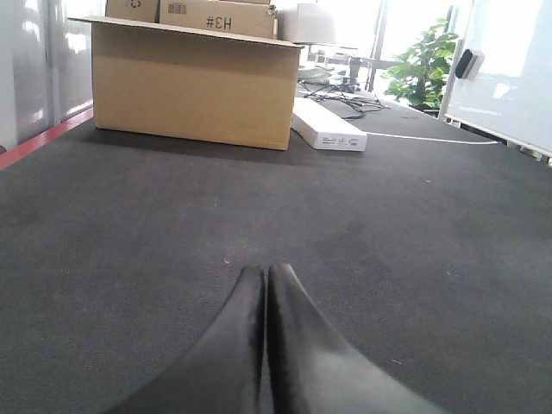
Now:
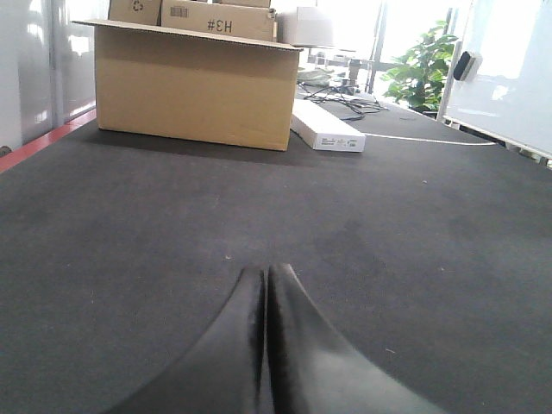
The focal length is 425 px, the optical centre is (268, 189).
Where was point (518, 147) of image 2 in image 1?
[519, 145]
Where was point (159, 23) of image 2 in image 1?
[157, 20]
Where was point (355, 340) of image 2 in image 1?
[360, 350]
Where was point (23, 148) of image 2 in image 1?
[18, 148]
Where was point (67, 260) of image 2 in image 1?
[60, 266]
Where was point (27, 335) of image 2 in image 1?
[16, 347]
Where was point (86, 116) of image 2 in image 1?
[83, 115]
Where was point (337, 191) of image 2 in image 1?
[339, 192]
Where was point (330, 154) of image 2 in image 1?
[331, 154]
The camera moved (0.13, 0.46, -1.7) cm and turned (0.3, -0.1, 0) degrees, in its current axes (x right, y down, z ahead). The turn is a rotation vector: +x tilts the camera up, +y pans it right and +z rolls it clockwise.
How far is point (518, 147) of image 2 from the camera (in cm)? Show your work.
Match in image 1: (519, 145)
Lens distortion: small
Without the rotation = (519, 145) rotated by (-0.3, 0.1, 0) degrees = (520, 147)
Shift in x = 520 - 518 = 2 px, too small to triangulate
Depth by eye ≈ 135.8 cm
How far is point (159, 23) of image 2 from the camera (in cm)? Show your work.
Match in image 1: (157, 20)
Lens distortion: small
Without the rotation = (157, 20) rotated by (-0.3, 0.1, 0) degrees = (158, 23)
Shift in x = 158 - 159 = -1 px, too small to triangulate
Depth by eye ≈ 95.8 cm
